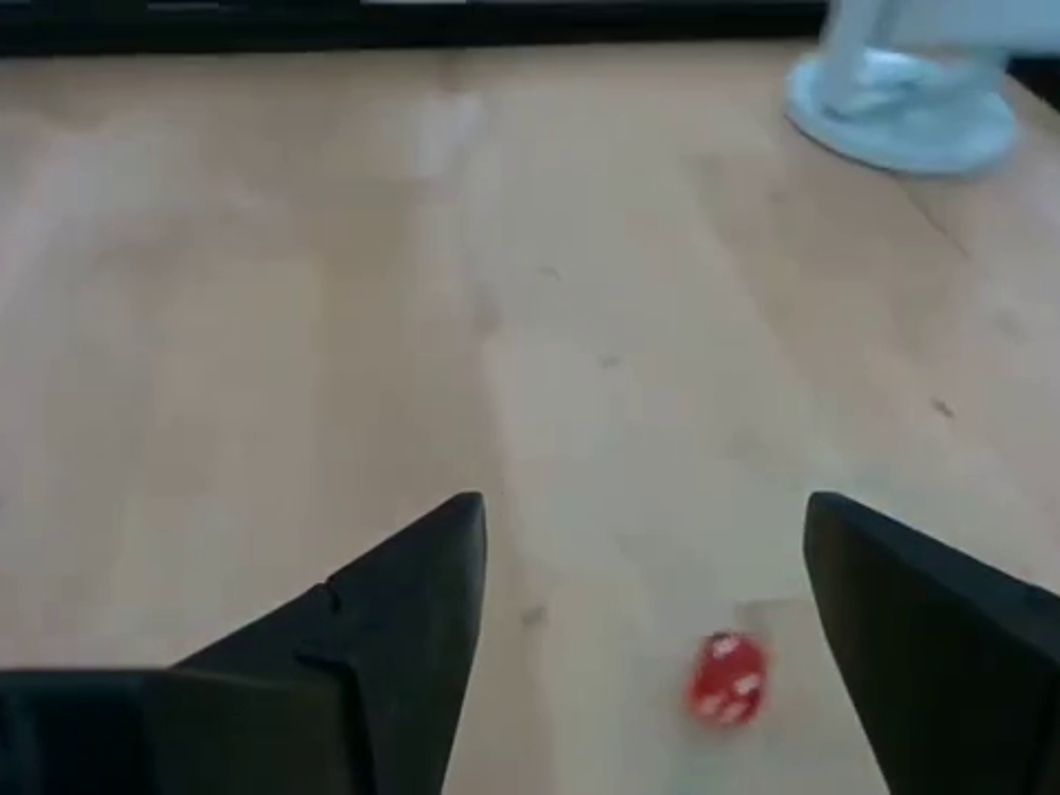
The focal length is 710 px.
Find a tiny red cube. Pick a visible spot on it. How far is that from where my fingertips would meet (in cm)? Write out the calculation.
Where the fingertips would meet: pixel (644, 521), depth ≈ 10.9 cm
Tiny red cube: pixel (727, 679), depth ≈ 15.0 cm
Ahead = object depth - fingertip depth = 15.0 - 10.9 = 4.1 cm
Right of the fingertips ≈ 2.2 cm
Down from the fingertips ≈ 4.1 cm
Distance = √(ahead² + right² + down²) = √(4.1² + 2.2² + 4.1²) = 6.2 cm
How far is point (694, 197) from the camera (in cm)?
28.0
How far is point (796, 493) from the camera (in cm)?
19.0
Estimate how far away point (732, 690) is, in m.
0.150
